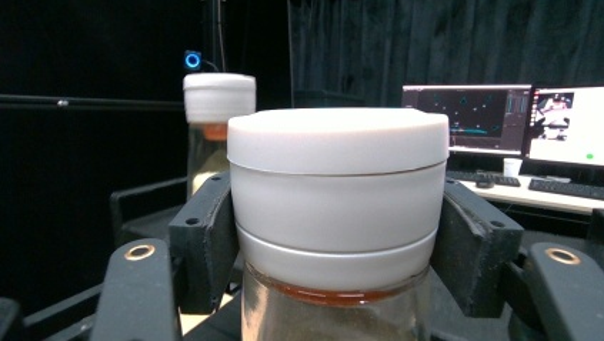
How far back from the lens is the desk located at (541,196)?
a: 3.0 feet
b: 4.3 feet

b

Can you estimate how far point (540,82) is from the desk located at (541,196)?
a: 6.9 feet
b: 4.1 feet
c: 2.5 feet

c

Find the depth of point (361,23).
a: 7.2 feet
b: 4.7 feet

a

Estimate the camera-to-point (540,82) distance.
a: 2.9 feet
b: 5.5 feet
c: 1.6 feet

b

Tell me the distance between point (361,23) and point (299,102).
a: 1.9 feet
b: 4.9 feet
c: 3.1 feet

c

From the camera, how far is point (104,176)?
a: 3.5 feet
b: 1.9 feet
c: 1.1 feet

a

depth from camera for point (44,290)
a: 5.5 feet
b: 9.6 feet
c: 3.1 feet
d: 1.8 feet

c

